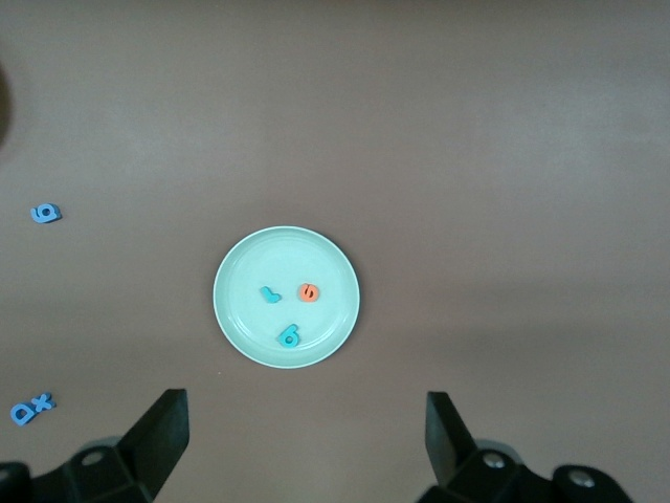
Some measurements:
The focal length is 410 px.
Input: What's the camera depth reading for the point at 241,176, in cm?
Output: approximately 55.2 cm
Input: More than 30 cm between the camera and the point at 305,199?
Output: yes
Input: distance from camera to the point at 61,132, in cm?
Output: approximately 54.4 cm
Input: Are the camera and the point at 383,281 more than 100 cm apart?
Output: no
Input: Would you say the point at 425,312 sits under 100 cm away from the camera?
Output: yes
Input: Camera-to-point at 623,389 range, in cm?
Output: approximately 59.4 cm
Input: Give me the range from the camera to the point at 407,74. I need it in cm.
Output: approximately 53.5 cm
